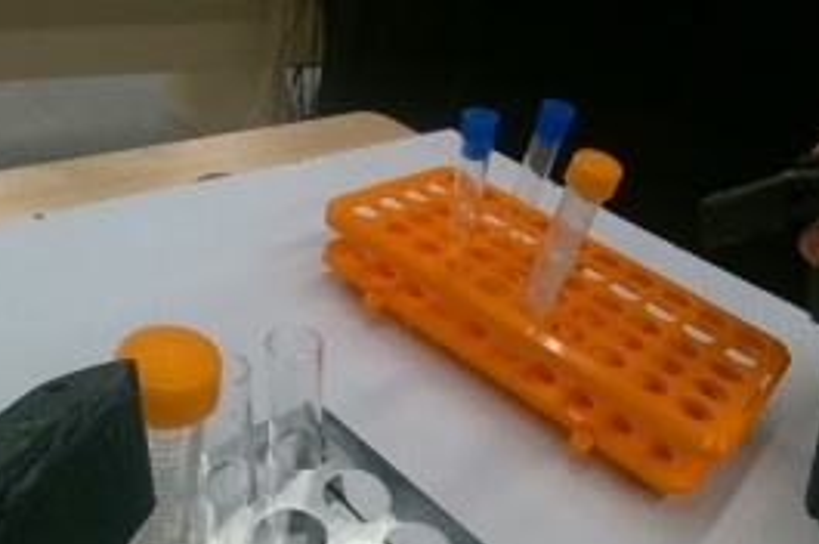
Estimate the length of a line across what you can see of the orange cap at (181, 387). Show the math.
True size ~ 2.2 cm
Opposite edges: (154, 326), (197, 422)
Apparent size = sqrt((197 - 154)**2 + (422 - 326)**2) = 105 px
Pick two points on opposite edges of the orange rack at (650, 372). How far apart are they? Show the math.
True size ~ 23.8 cm
Opposite edges: (329, 208), (745, 432)
Apparent size = sqrt((745 - 329)**2 + (432 - 208)**2) = 472 px
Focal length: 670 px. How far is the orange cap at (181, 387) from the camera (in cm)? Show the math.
Distance = focal length * true size / apparent size = 670 * 2.2 / 105 = 14.0 cm
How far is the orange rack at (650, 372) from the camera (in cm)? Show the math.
Distance = focal length * true size / apparent size = 670 * 23.8 / 472 = 33.8 cm
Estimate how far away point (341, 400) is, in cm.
32.6
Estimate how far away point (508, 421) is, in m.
0.34
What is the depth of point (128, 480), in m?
0.08
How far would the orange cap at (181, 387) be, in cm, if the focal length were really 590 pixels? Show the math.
Distance = focal length * true size / apparent size = 590 * 2.2 / 105 = 12.4 cm
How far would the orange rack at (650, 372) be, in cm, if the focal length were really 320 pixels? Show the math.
Distance = focal length * true size / apparent size = 320 * 23.8 / 472 = 16.1 cm
